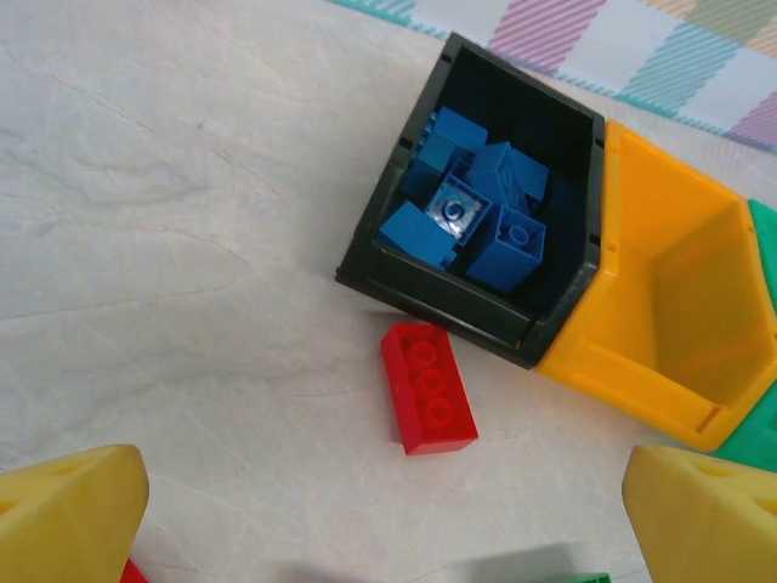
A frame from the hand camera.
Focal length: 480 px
What's nearer the fingertips, the black bin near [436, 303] or the blue legos?

The black bin

Lateral offset, tool tip to the red lego in millimeters?

22 mm to the right

What forward distance along the tool axis separates the fingertips from the red lego in millimeters?

124 mm

